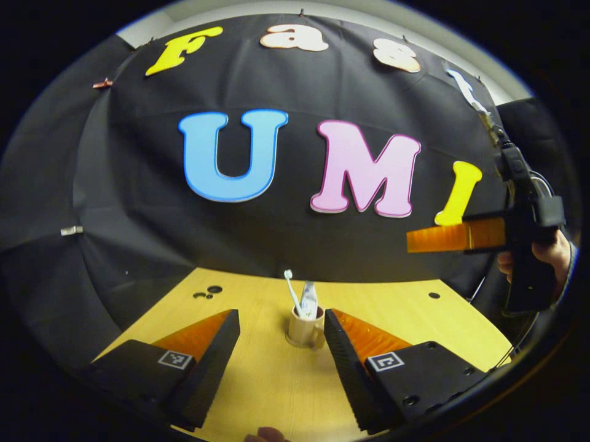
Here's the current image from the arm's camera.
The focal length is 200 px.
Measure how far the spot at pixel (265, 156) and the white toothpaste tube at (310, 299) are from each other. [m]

roughly 0.447 m

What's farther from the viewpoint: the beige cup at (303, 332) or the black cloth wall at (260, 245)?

the black cloth wall

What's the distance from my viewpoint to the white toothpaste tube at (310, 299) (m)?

roughly 0.417 m

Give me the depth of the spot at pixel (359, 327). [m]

roughly 0.112 m

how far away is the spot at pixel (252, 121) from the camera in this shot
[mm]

roughly 489 mm

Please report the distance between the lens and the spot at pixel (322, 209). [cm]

roughly 59.9 cm

